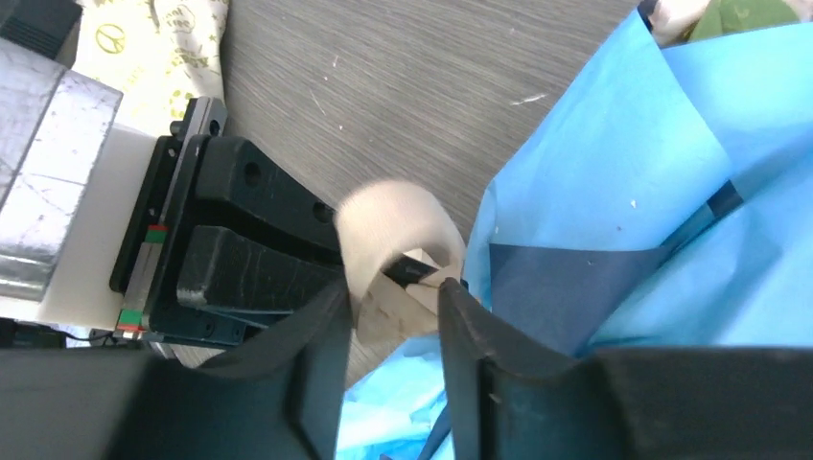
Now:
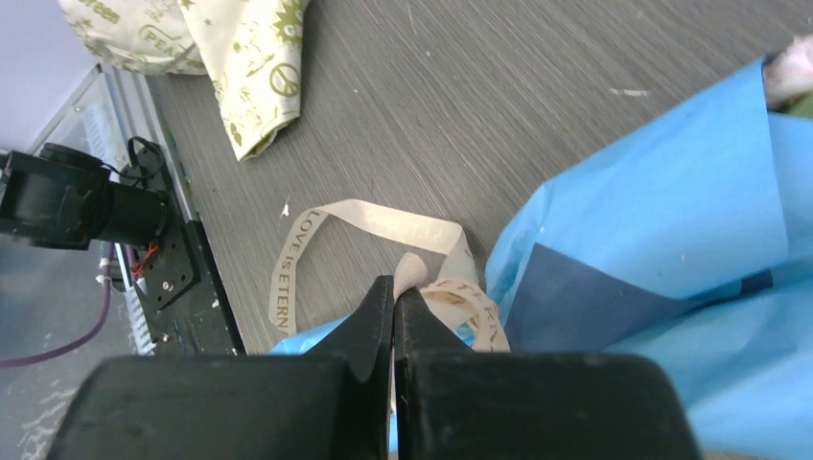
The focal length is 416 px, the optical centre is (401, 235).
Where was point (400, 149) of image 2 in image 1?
hidden
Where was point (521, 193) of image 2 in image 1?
[465, 225]
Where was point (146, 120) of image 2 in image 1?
hidden
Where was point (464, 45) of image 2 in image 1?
[370, 109]
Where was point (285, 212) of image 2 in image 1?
hidden
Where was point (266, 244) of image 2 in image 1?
hidden
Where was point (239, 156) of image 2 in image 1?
hidden
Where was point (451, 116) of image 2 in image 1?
[378, 176]
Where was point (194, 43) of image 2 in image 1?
hidden
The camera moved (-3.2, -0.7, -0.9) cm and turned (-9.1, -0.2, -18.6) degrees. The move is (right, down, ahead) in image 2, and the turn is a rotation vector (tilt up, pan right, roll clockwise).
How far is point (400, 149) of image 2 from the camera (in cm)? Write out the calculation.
In image 1: hidden, so can't triangulate
Depth by eye ≈ 34.3 cm
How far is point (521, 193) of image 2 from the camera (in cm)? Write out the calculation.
In image 1: (465, 225)
Lens distortion: small
Corrected for the turn = (465, 225) rotated by (9.1, 0.2, 18.6) degrees = (478, 181)
Shift in x = 478 - 521 = -43 px
Pixels from centre = 478 - 401 = 77 px
Depth = (focal length * move right - pixels from centre * move ahead) / shift = (416 * (-3.2) - 77 * (-0.9)) / (-43) = (-1331.2 - (-69.3)) / (-43) = -1261.9 / (-43) = 29.3 cm
